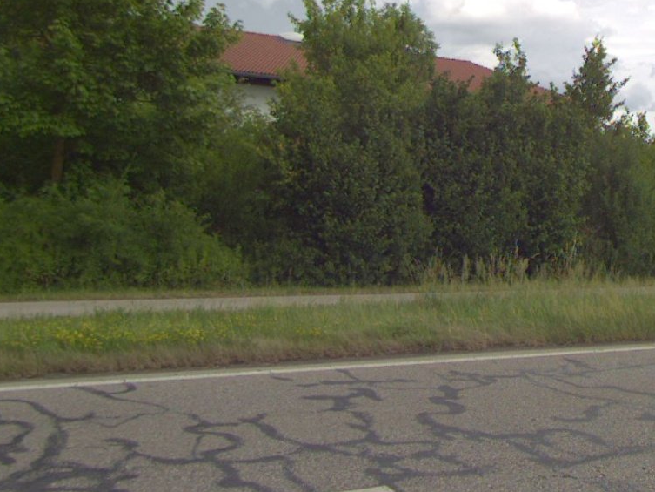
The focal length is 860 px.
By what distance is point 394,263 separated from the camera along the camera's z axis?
17349 mm

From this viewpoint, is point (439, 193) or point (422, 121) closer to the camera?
point (439, 193)

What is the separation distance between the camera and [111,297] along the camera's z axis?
1323cm

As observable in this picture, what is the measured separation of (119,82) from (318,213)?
14.6ft

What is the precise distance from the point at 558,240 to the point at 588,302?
8.42 metres

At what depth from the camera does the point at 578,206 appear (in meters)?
20.6

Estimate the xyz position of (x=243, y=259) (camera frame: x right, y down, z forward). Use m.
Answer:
(-1.56, 0.23, 16.99)

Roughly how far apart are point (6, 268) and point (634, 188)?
13.6 meters

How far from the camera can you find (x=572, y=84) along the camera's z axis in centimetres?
2247

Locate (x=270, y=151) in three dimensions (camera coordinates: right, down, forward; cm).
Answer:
(-107, -175, 1681)

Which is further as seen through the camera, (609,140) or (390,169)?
(609,140)

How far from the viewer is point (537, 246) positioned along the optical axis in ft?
61.4

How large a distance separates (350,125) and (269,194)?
2.21m

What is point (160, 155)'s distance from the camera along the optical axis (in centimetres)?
1743

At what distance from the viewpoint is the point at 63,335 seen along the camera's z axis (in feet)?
26.8

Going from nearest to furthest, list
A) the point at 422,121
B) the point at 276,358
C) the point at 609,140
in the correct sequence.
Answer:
1. the point at 276,358
2. the point at 422,121
3. the point at 609,140

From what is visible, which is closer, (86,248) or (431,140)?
(86,248)

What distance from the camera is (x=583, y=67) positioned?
2246cm

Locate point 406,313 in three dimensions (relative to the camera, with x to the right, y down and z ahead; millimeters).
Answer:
(921, 749, 9798)

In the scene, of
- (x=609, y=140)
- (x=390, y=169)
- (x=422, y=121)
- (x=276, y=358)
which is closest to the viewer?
(x=276, y=358)

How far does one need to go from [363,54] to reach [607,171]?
264 inches

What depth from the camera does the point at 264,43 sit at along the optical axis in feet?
136

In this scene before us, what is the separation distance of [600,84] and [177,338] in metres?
17.8
